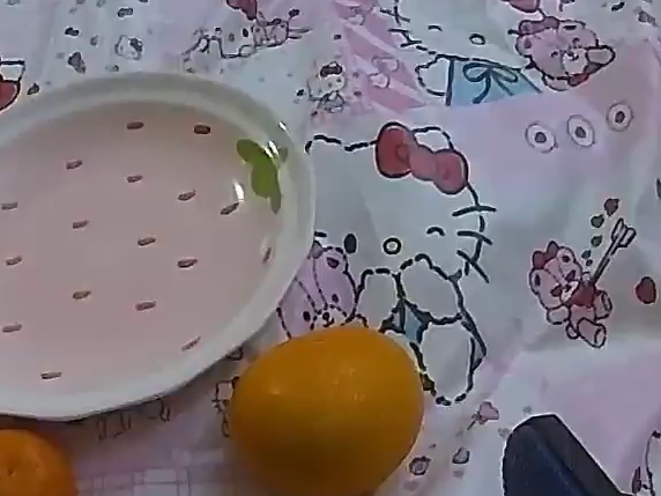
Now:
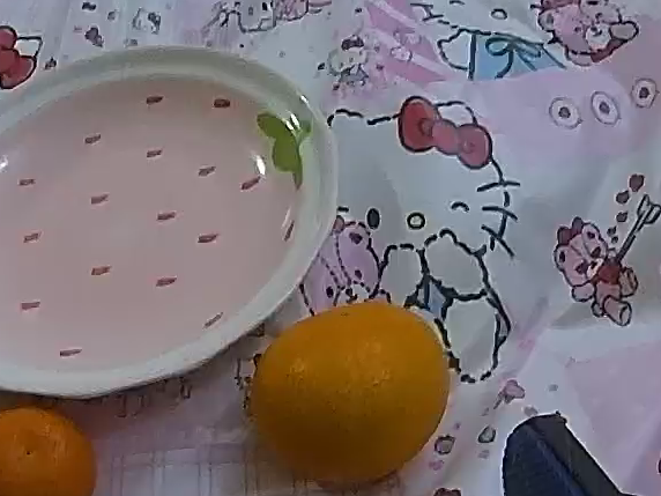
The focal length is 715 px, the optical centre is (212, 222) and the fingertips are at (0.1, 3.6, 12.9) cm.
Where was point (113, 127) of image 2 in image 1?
[95, 153]
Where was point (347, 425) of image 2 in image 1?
[324, 445]
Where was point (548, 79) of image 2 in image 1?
[524, 104]
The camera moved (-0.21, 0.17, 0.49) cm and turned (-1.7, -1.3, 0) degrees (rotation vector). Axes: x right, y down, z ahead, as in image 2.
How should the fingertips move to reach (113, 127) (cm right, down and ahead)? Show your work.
In image 1: (95, 153)
Lens distortion: small
Without the rotation = (95, 153) rotated by (1.7, 1.3, 0) degrees = (111, 132)
Disparity in y = 132 - 127 = 5 px, too small to triangulate
Depth by eye ≈ 36.2 cm
Right of the camera = (x - centre x) · depth / focal length = (113 - 212) · 36.2 / 715 = -5.0 cm
Down from the camera = (y - centre y) · depth / focal length = (127 - 222) · 36.2 / 715 = -4.8 cm
Offset = (right, down, depth) - fingertips = (-5.0, -4.8, 36.2) - (0.1, 3.6, 12.9) = (-5.1, -8.4, 23.3) cm
Between the fingers? no
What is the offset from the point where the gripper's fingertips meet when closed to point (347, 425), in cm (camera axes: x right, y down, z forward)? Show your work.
In image 1: (324, 445)
Lens distortion: small
Without the rotation = (324, 445) rotated by (1.7, 1.3, 0) degrees = (340, 423)
Disparity in x = 340 - 347 = -7 px, too small to triangulate
Depth by eye ≈ 20.1 cm
Right of the camera ≈ 4.0 cm
Down from the camera ≈ 5.9 cm
Offset = (right, down, depth) - fingertips = (4.0, 5.9, 20.1) - (0.1, 3.6, 12.9) = (3.9, 2.3, 7.2) cm
Between the fingers? no
